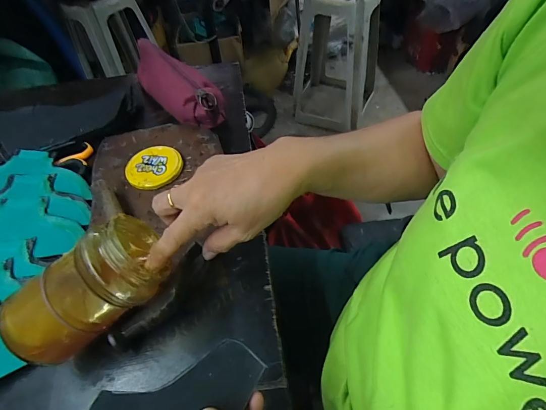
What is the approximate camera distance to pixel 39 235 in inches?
15.58

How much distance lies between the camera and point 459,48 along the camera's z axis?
5.506 feet

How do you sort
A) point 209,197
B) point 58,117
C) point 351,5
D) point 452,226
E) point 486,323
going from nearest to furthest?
point 486,323
point 452,226
point 209,197
point 58,117
point 351,5

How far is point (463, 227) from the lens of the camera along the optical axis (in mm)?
187

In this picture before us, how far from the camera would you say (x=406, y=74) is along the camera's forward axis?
170.9cm

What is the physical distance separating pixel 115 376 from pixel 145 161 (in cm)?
25.3

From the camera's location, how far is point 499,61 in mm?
196

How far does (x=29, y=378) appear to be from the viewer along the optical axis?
0.308m

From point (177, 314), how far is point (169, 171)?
181 mm

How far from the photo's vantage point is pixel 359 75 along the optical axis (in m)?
1.407

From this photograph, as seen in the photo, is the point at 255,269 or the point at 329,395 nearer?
the point at 329,395

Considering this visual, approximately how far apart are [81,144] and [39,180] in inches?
3.10

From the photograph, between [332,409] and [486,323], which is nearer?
[486,323]

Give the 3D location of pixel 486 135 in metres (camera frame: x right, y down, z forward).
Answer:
(0.126, -0.041, 0.195)

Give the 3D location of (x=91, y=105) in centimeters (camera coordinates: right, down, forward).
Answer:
(-28.9, -15.9, 52.5)

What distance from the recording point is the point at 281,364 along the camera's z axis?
30.1 centimetres

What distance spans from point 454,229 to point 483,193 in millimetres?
25

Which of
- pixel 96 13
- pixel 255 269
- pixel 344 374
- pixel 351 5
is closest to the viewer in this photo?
pixel 344 374

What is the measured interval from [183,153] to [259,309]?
0.778 ft

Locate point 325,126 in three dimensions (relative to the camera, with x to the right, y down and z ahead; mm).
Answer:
(258, -382, 1613)

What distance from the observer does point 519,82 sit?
178mm

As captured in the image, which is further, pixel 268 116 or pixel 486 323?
pixel 268 116

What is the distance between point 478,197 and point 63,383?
370 millimetres
